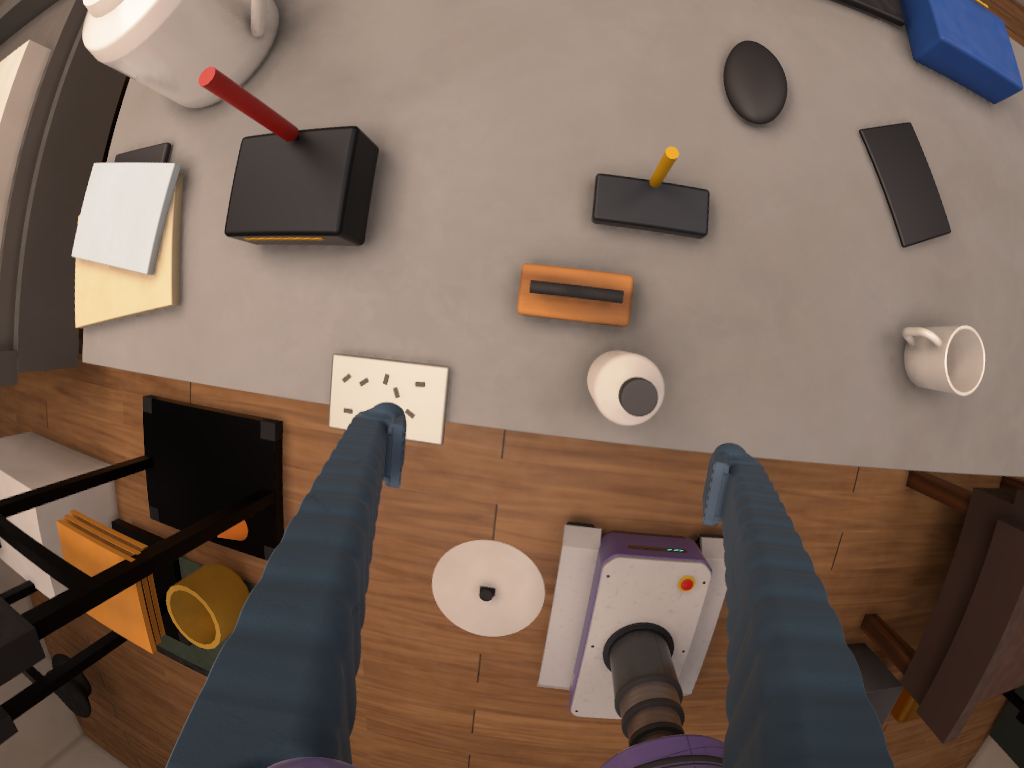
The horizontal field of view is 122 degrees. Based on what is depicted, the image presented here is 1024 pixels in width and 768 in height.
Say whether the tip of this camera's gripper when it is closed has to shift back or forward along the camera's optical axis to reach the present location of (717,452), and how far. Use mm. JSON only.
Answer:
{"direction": "back", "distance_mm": 26}

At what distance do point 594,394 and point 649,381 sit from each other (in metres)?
0.075

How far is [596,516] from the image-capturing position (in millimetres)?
1358

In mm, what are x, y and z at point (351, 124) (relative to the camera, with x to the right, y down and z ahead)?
(-220, -356, 570)

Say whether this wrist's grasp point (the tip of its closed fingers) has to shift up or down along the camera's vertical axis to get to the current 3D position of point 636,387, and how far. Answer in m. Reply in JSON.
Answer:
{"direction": "up", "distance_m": 0.045}

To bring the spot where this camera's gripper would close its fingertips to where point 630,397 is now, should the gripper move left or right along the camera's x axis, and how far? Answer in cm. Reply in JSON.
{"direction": "right", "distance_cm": 7.0}

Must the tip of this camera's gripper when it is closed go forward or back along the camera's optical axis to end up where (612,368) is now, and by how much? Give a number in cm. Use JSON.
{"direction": "forward", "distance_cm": 14.0}

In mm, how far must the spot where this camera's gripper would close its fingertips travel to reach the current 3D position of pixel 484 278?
331

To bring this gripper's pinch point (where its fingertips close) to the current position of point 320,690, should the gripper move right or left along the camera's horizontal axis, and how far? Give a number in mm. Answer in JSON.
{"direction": "left", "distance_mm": 57}

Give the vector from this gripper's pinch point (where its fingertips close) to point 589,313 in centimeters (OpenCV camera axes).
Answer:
(5.9, -12.7, 23.5)

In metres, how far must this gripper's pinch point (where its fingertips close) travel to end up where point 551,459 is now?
1.074

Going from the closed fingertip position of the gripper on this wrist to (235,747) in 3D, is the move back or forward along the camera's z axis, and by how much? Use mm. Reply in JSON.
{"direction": "back", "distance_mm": 256}

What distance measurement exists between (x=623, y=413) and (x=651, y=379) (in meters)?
0.040

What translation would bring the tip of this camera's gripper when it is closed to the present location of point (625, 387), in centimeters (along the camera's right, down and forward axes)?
(6.5, -4.5, 9.1)

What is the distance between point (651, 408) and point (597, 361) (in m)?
0.144

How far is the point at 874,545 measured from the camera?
126.8cm

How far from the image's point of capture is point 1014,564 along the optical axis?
24.82 inches

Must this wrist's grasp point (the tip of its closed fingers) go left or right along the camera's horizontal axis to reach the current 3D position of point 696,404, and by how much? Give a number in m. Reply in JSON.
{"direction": "right", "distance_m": 0.197}

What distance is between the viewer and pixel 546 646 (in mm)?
1277

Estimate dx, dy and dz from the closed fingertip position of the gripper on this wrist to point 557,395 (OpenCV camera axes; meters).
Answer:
(0.027, -0.034, 0.278)
